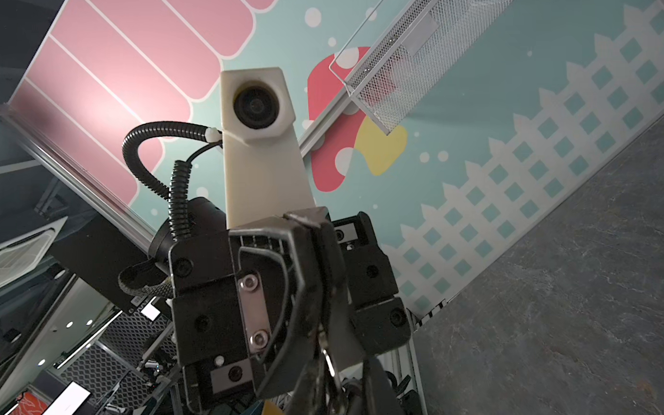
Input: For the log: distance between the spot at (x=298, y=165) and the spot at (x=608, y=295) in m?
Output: 0.452 m.
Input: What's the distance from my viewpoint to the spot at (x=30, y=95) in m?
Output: 0.698 m.
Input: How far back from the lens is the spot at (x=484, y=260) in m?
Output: 0.697 m.
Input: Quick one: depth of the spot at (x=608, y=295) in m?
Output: 0.397 m.
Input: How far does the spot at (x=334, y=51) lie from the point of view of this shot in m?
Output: 0.609 m.
